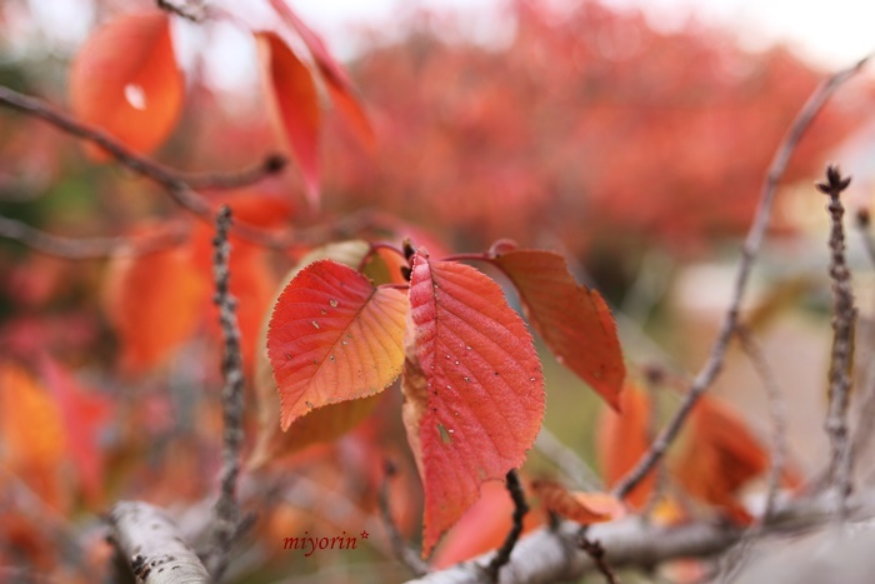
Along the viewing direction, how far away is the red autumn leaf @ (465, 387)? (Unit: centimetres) 27.1
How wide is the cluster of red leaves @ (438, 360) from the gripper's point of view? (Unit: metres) 0.101
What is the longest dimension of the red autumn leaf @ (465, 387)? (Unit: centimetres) 7.9
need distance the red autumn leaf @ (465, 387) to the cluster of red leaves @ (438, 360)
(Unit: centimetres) 1.1
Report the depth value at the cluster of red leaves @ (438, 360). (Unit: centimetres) 27.0
